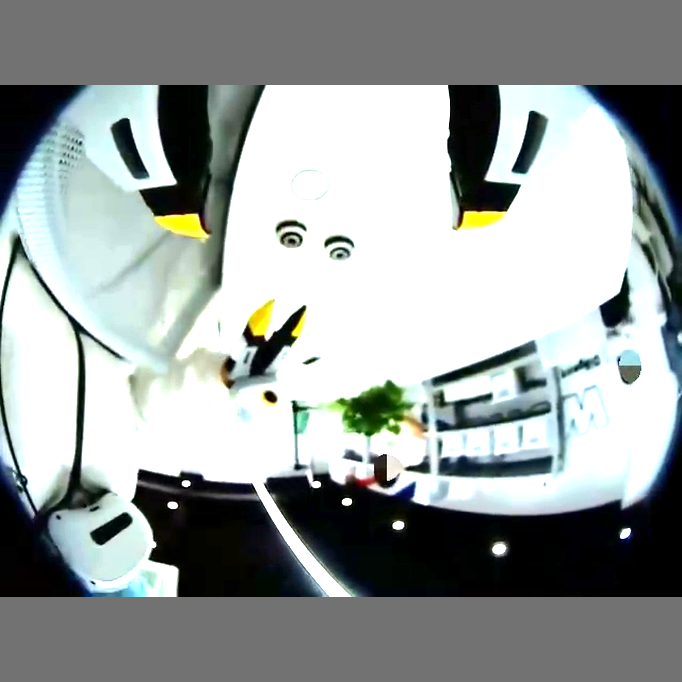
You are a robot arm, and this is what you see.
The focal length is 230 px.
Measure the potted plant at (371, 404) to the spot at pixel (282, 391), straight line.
63 centimeters
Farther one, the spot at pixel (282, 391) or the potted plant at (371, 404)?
the potted plant at (371, 404)
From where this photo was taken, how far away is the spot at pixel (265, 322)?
27 centimeters
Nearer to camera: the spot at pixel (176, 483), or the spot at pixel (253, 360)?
the spot at pixel (253, 360)
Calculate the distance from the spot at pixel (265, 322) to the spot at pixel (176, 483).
560 centimeters
